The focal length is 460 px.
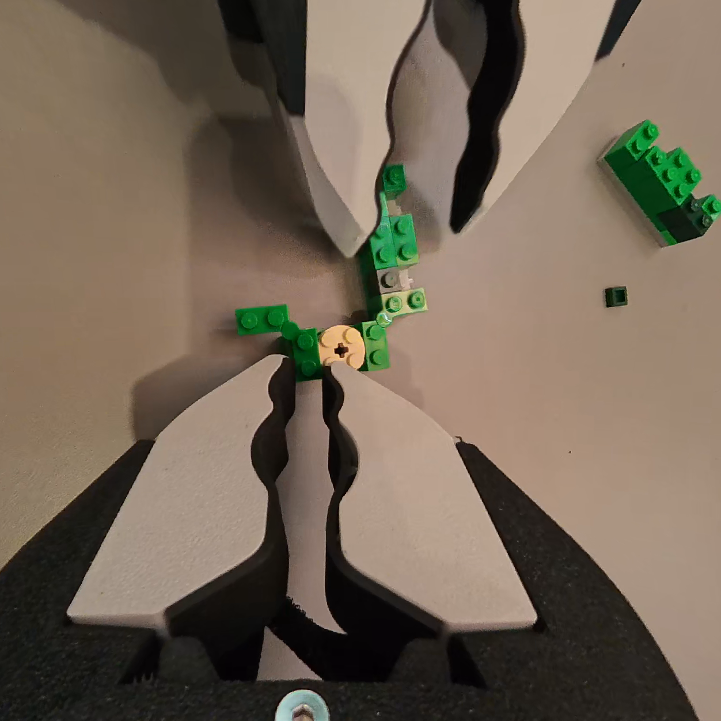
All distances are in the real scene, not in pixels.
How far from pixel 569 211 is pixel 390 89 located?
114 mm

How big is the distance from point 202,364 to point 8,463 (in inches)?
2.56

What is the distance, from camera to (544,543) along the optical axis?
7.6 centimetres

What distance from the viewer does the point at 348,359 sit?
0.490 feet

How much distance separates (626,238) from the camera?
0.701ft

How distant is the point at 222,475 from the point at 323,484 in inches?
3.29

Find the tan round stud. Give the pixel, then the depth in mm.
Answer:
(342, 346), 150 mm

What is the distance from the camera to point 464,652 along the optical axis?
59 mm

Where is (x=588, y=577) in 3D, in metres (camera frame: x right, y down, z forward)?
(0.033, 0.033, 0.071)

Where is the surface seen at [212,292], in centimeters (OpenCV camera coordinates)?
(-5.0, -2.2, 15.1)

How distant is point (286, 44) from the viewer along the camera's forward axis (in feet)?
0.333

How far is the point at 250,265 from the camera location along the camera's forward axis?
156 mm

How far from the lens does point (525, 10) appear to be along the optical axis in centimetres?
11.6

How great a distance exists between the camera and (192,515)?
7.3 cm
